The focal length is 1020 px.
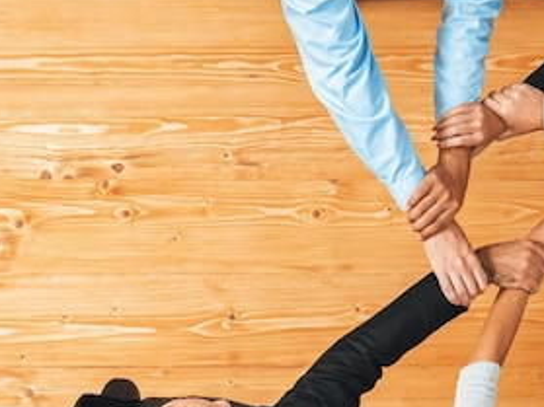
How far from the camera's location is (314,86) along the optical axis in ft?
6.13

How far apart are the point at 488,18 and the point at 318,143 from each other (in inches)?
17.8

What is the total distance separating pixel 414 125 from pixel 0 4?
915 millimetres

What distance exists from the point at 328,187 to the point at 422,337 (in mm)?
428

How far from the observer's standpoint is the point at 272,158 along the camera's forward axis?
7.05ft

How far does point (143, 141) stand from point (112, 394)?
530mm

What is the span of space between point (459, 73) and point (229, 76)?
1.67ft

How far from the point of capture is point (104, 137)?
2.18 meters

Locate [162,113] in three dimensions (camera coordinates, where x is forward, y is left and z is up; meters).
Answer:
(2.18, 0.23, 0.19)

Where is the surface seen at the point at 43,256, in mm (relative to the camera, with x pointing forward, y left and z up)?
(2153, 472, -110)

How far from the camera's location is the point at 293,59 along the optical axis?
217cm

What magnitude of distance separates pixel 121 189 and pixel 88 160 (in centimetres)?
10

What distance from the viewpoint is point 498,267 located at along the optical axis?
1904 millimetres

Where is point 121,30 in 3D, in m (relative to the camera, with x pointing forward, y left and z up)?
(2.20, 0.32, 0.37)

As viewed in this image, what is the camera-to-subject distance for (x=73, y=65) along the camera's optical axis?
7.22 ft

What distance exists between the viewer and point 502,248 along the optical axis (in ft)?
6.29

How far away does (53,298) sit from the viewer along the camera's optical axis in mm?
2142

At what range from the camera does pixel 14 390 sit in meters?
2.13
